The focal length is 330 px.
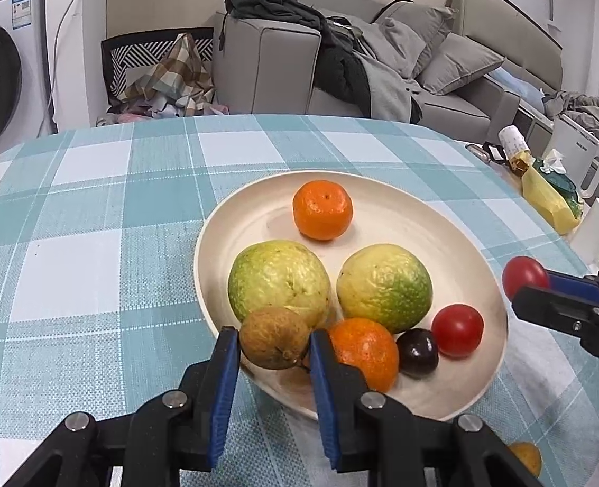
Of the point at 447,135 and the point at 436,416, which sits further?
the point at 447,135

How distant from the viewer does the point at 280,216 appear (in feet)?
0.766

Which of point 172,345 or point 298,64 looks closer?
point 172,345

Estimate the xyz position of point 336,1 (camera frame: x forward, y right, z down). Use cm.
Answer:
(125.7, 20.5, -117.6)

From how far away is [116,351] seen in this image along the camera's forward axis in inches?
5.58

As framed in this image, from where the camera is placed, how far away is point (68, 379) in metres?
0.122

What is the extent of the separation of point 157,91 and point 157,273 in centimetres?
131.6

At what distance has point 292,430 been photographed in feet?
0.437

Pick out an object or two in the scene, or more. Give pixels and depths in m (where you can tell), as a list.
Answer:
- dark plum (418, 353): 0.151 m
- cream plate (405, 197): 0.254 m
- brown fruit (275, 337): 0.112 m
- small orange-yellow fruit (526, 456)
- yellow bag (547, 197): 0.514 m
- small red tomato (458, 329): 0.160 m

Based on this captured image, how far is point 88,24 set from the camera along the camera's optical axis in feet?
2.332

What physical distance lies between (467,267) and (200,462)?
21.7 cm

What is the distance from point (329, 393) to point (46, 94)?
45.98 inches

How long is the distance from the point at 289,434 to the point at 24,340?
6.05 inches

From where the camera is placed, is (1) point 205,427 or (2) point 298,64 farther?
(2) point 298,64

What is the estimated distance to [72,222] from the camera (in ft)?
0.659

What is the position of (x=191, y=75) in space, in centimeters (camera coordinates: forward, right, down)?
(126.1, -46.7, -75.5)

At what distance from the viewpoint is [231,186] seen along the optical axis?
267mm

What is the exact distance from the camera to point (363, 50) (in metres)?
1.030
